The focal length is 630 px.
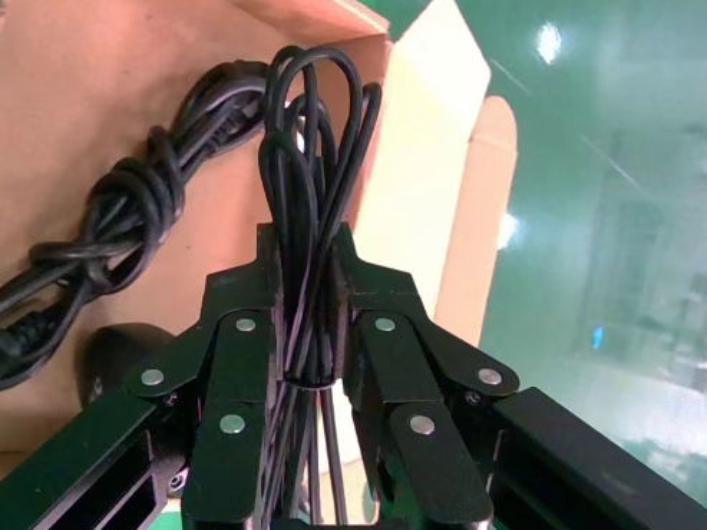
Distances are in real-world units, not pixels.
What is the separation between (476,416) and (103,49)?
0.226 m

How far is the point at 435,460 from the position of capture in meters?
0.086

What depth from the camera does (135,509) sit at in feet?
0.301

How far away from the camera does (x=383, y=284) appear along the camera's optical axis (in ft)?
0.423

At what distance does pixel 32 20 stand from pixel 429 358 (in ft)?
0.700

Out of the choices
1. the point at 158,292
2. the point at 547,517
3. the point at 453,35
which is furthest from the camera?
the point at 453,35

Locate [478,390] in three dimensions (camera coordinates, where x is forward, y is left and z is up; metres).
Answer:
(0.103, -0.019, -0.020)

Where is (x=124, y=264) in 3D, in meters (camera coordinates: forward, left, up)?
(0.255, 0.097, 0.000)

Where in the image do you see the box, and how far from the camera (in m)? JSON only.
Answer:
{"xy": [88, 20], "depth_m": 0.245}

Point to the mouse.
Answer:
(114, 361)

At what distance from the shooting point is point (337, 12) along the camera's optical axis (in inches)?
11.73

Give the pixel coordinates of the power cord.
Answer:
(102, 228)

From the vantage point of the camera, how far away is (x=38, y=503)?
7.4 cm

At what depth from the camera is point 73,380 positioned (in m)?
0.263

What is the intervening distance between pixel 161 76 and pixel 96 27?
0.036 m

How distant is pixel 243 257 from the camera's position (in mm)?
326

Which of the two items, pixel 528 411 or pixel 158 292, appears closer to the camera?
pixel 528 411

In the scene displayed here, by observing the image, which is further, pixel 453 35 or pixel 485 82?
pixel 485 82

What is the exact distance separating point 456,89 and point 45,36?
0.271m

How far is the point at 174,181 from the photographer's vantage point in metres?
0.257
